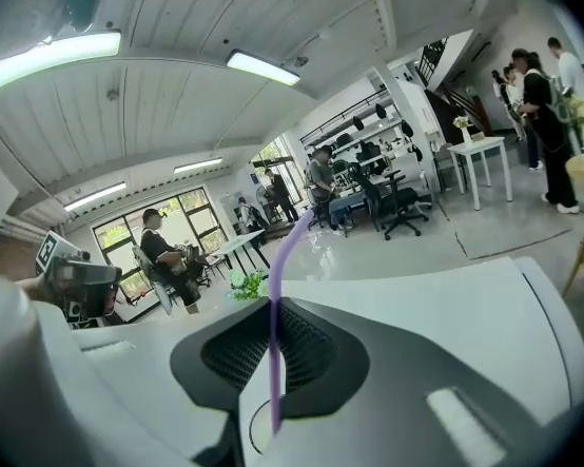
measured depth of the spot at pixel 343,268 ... 6.2 feet.
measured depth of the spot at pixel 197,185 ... 14.0 feet.
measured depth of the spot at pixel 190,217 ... 14.0 feet.
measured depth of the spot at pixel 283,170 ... 17.4 feet.
